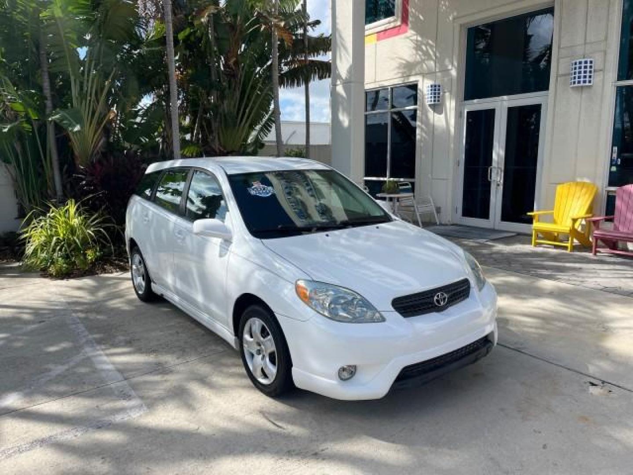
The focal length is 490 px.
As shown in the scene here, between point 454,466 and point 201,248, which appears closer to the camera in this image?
point 454,466

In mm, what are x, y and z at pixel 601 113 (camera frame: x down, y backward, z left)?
(-1978, -7781, -4534)

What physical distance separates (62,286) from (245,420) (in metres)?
4.53

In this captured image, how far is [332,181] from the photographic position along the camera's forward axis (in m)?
4.73

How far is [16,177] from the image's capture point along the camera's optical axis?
30.0 ft

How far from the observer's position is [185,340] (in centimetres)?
459

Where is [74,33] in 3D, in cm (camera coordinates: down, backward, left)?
(-331, -793, 393)

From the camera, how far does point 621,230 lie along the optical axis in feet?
23.7

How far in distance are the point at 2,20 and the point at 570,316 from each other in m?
9.31

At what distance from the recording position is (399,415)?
10.5 ft

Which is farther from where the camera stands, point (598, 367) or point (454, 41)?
point (454, 41)

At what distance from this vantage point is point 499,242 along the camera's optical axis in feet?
28.0

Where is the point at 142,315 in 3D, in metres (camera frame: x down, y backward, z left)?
(0.85, -5.31, 1.89)

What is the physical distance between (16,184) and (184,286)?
669 centimetres

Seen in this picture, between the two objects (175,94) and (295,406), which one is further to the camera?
(175,94)

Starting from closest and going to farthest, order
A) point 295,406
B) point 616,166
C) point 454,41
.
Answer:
point 295,406 < point 616,166 < point 454,41

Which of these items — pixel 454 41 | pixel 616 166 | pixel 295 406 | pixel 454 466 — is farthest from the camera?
pixel 454 41

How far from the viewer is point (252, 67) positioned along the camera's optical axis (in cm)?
1100

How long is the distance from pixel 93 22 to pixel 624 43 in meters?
8.54

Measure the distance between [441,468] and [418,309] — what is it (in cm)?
92

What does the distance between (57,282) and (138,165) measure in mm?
2610

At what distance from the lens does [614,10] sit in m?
7.53

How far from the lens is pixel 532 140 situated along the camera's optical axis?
895 cm
